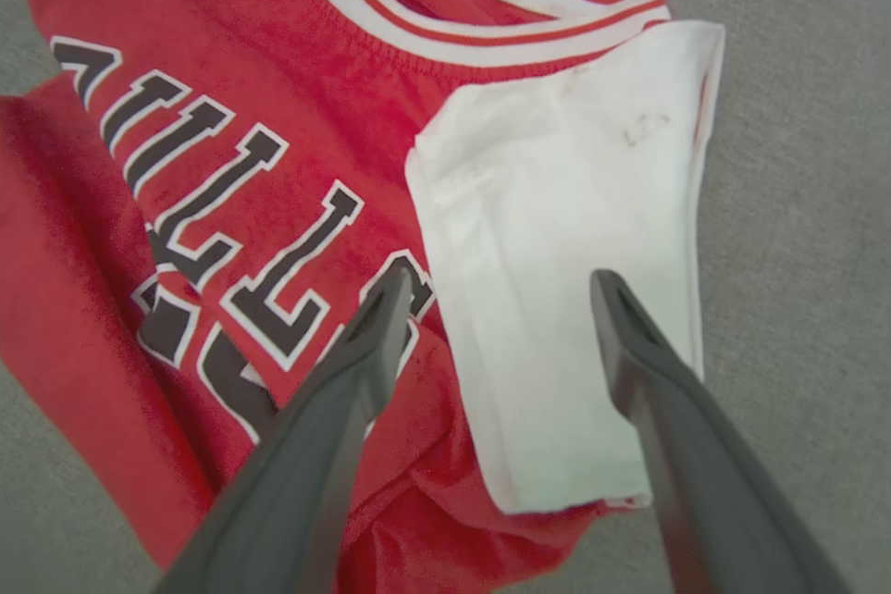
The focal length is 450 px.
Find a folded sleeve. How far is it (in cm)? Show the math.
Pixel: (569, 252)
Opposite edges: (540, 512), (567, 69)
Size in the image = √((567 - 540)² + (512 - 69)²) = 444 px
Actual size ≈ 13.6 cm
Depth = focal length × actual size / size in the image = 450 × 13.6 / 444 = 13.8 cm
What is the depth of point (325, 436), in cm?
7.0
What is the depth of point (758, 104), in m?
0.186
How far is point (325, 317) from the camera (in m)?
0.132
